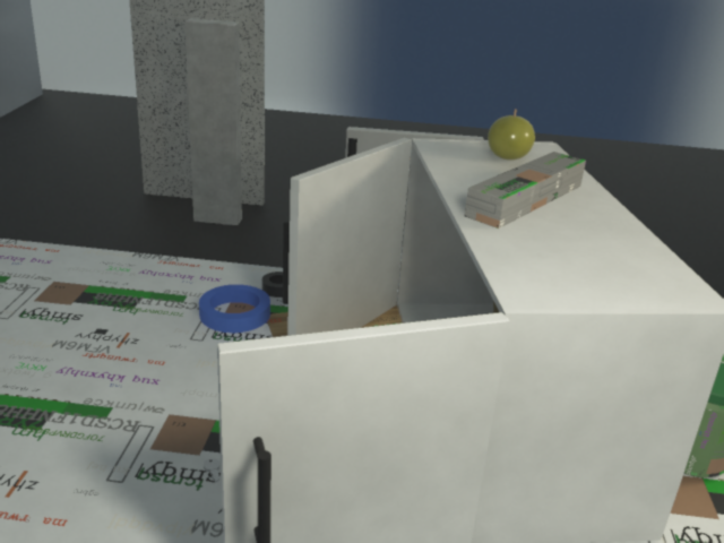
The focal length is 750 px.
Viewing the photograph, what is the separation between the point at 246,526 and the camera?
2.157 feet

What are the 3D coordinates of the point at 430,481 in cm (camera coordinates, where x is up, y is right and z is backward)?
(-19.6, 6.4, -70.0)

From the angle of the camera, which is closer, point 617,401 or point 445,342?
point 445,342

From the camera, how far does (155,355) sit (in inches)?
41.36

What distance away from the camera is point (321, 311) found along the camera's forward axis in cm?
104.4

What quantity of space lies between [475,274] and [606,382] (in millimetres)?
517

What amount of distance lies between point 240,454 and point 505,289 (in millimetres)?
278

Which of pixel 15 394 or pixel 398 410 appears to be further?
pixel 15 394

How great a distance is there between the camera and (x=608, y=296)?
688 millimetres

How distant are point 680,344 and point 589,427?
0.377 feet

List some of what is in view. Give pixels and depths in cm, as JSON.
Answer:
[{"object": "box", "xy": [523, 189], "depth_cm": 82.6}]

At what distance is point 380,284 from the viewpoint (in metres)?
1.152

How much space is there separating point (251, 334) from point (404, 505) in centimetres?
47.6

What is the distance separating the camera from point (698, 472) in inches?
34.73

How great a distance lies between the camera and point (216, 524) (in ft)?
2.569

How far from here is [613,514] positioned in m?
0.775

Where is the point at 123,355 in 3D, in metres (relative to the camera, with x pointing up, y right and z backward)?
(-0.118, -0.333, -1.046)
